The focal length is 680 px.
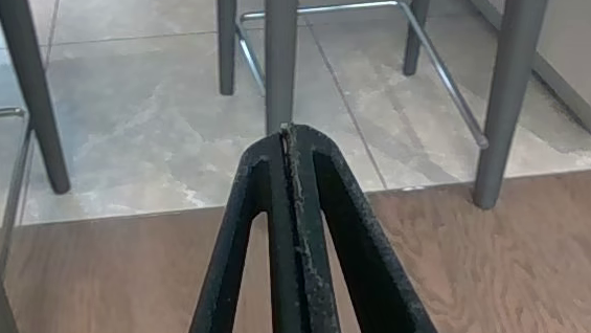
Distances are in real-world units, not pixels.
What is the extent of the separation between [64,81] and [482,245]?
2.964 feet

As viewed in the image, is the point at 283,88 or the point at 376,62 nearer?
the point at 283,88

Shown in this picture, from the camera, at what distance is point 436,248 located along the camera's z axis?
1.073m

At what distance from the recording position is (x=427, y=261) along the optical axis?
3.450ft

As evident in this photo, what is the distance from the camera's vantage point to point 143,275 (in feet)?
3.276

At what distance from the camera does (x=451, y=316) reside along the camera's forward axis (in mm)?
970

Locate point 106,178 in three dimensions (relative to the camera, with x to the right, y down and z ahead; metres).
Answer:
(-0.335, 0.021, 1.167)

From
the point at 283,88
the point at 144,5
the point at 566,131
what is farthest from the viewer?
the point at 144,5

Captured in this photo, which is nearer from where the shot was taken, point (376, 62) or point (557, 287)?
point (557, 287)

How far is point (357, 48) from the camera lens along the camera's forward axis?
5.113 ft

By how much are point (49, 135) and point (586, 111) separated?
0.954 meters

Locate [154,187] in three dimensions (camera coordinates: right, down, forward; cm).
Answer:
(-24.6, 3.7, 115.3)

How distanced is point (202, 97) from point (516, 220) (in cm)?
64.2

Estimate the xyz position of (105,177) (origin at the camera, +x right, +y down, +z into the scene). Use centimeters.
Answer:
(-33.7, 1.9, 116.7)

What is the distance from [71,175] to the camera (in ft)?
3.834

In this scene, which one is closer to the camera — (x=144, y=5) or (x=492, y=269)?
(x=492, y=269)

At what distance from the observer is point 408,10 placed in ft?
4.513

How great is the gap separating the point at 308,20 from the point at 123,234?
32.04 inches

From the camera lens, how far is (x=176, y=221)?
109.1 cm

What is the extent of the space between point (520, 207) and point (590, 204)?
118mm

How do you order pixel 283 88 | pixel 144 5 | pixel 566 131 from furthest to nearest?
pixel 144 5
pixel 566 131
pixel 283 88

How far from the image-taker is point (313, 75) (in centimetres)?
146.1

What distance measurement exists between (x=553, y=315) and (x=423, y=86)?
59.9cm
